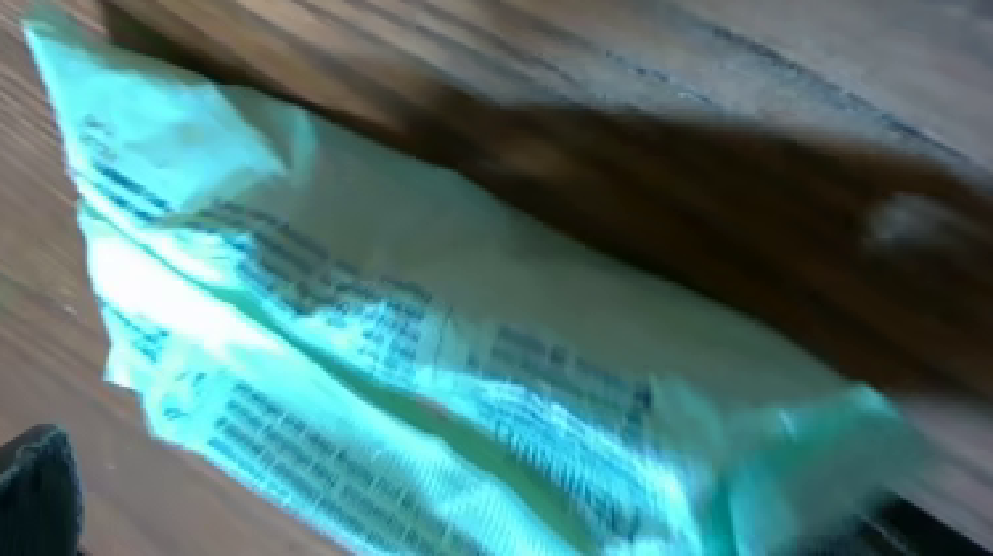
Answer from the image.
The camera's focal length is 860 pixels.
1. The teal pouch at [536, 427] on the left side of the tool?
No
